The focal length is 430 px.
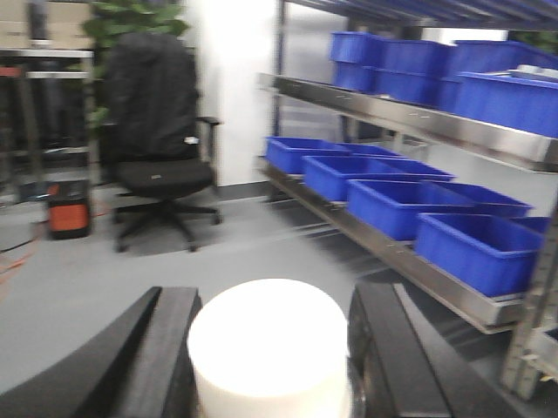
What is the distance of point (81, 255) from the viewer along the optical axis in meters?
2.287

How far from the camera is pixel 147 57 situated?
2204mm

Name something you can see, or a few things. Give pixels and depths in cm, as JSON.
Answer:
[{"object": "white cylindrical valve", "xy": [266, 347], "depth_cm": 9.3}]

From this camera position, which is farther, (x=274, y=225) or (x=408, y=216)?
(x=274, y=225)

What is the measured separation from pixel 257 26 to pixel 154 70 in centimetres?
85.4

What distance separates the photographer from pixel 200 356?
3.54 inches

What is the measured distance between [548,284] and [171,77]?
187.3 cm

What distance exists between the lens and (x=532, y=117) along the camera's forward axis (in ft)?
4.067

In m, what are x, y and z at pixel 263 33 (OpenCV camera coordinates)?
(-0.029, -1.016, 2.812)

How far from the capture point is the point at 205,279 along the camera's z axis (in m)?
2.121

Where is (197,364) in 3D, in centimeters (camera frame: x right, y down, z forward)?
(-1.4, 3.6, 8.8)

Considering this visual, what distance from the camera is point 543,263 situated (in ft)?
4.299

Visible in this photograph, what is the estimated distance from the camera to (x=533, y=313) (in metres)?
1.363

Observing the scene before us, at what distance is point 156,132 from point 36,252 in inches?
35.31

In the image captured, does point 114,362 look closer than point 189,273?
Yes

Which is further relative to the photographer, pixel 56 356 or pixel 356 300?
pixel 56 356

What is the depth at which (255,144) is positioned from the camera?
3053 mm

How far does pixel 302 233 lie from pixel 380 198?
1059 millimetres
